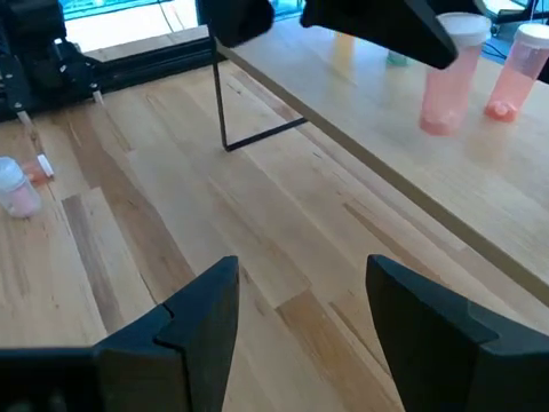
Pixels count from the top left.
Prompt: How far past the fingertips, in the pointing direction, is the pink bottle near (536, 40)? Report lengths in centimeters. Leave out the unit.
Response: 16.2

Prompt: Up or down, going by the wrist camera, to point the end effector at the pink bottle near (536, 40)?
Response: up

Prompt: Along the gripper's pointing direction, how far is the fingertip plane from the cap near (4, 175)? Report lengths in centimeters. Leave out the unit.
Response: 26.4

Prompt: Give the lateral move that would center the gripper on the pink bottle near (536, 40). Report lengths in centimeters. Leave out the unit. Use signs: + is right.
Response: 15.7

Prompt: Horizontally speaking, is the cap near (4, 175) right of the tool tip? Return a boolean.
Response: False

